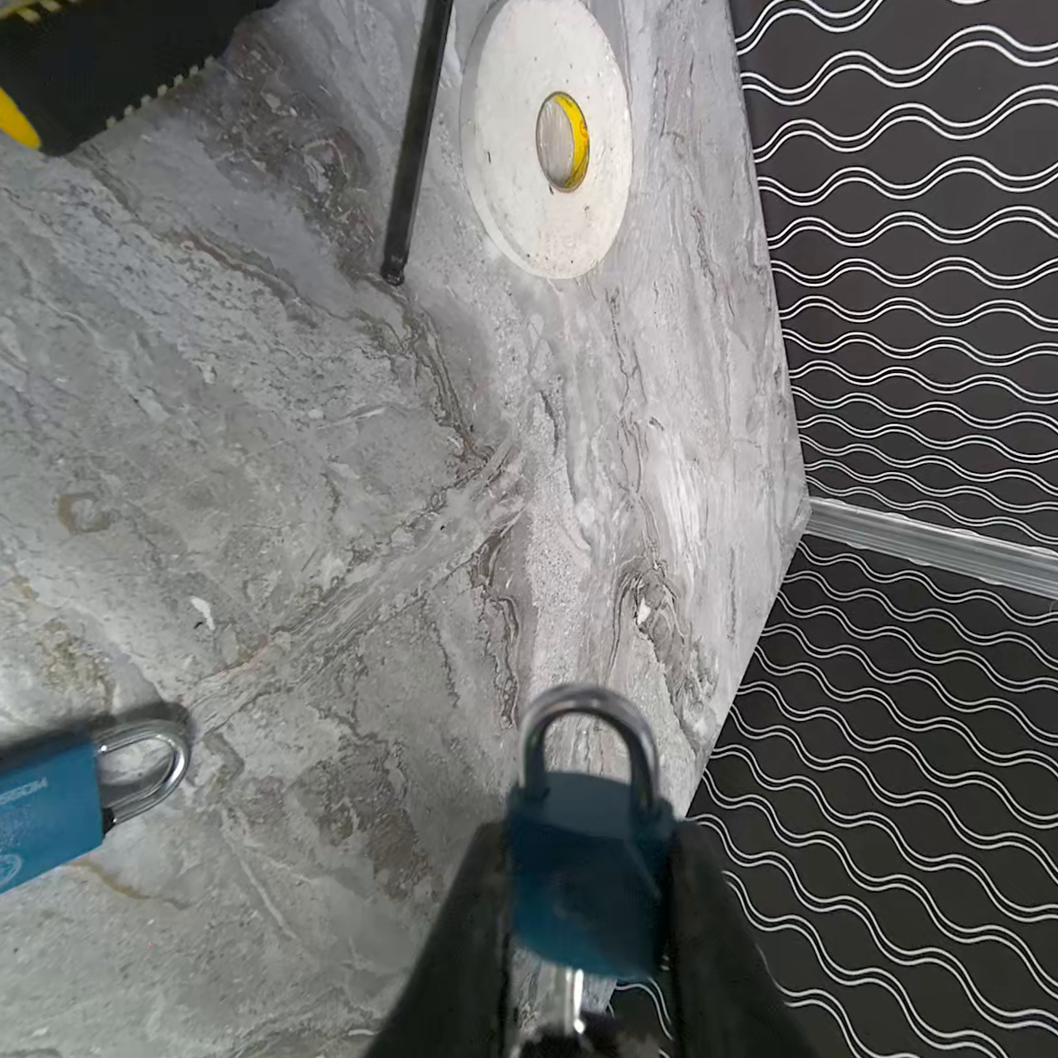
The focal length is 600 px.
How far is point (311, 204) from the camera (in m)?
0.22
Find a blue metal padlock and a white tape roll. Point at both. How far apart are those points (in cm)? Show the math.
Blue metal padlock: at (23, 810), depth ≈ 17.6 cm
White tape roll: at (541, 56), depth ≈ 27.8 cm
Gap across the image ≈ 31.1 cm
Depth gap = 27.8 - 17.6 = 10.2 cm
Straight-line distance = √(gap across the image² + depth gap²) = √(31.1² + 10.2²) = 32.7 cm
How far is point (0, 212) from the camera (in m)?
0.16
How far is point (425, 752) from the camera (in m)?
0.32
